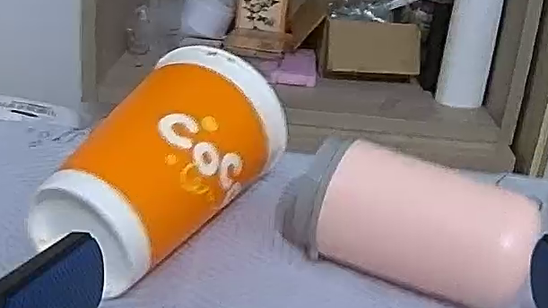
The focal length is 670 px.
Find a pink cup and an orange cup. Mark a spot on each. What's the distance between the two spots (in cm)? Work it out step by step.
Pink cup: at (428, 227), depth ≈ 30.3 cm
Orange cup: at (199, 131), depth ≈ 32.1 cm
Offset across the image ≈ 11.7 cm
Depth offset = 32.1 - 30.3 = 1.8 cm
Total distance = √(offset across the image² + depth offset²) = √(11.7² + 1.8²) = 11.8 cm
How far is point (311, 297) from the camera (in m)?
0.311
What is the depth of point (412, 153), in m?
0.713
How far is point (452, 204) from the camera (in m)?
0.305
